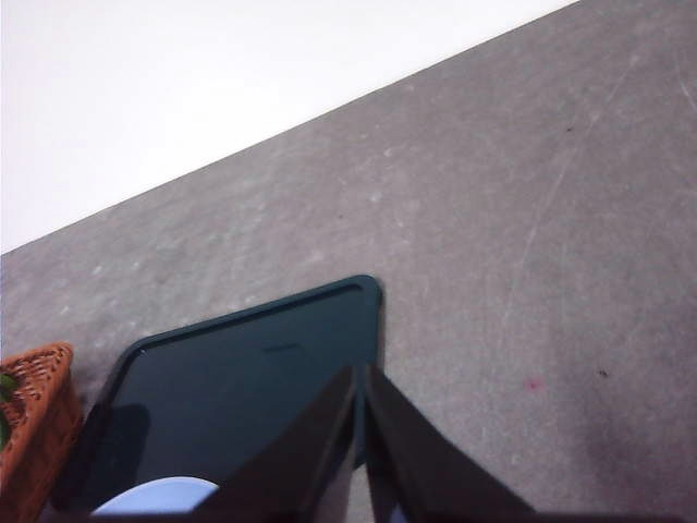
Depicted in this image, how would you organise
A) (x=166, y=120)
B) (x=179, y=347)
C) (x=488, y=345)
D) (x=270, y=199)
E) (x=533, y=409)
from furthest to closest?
1. (x=166, y=120)
2. (x=270, y=199)
3. (x=179, y=347)
4. (x=488, y=345)
5. (x=533, y=409)

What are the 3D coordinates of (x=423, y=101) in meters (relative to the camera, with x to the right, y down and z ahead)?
(0.080, -0.196, 0.609)

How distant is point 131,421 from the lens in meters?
0.395

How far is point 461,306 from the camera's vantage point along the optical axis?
1.130ft

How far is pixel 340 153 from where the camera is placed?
0.605 m

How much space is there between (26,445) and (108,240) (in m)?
0.426

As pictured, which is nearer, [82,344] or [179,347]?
[179,347]

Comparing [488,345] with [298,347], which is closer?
[488,345]

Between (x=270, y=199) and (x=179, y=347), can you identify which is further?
(x=270, y=199)

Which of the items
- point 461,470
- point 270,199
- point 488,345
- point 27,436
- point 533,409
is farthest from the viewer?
point 270,199

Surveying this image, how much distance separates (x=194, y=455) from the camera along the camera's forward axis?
0.339 m

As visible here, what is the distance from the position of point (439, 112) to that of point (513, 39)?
0.526 ft

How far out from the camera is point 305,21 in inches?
25.42

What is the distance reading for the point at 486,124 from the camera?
1.661ft

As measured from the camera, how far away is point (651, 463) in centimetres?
22.8

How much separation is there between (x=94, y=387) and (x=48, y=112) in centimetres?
47.6

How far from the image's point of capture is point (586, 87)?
476 mm

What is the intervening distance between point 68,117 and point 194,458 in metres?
0.611

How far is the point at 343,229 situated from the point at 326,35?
32.3 cm

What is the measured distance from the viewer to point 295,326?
0.394 meters

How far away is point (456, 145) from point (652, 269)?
24.9cm

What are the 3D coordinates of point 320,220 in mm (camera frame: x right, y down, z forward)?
(-39, -41, 509)

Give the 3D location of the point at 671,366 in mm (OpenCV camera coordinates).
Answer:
(162, 55, 255)
